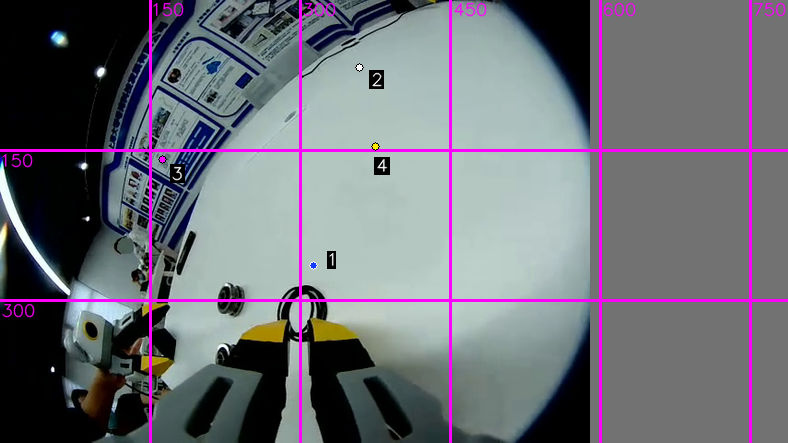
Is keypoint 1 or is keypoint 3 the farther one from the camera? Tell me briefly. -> Keypoint 3 is further.
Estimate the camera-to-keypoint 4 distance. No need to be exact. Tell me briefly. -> Roughly 18 centimetres from the viewpoint.
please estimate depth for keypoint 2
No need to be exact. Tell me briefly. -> It's roughly 31 centimetres from the lens.
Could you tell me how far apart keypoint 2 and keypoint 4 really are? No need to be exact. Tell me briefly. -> Somewhere around 30 centimetres.
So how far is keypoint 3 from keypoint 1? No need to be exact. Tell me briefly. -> I'd say 280 centimetres.
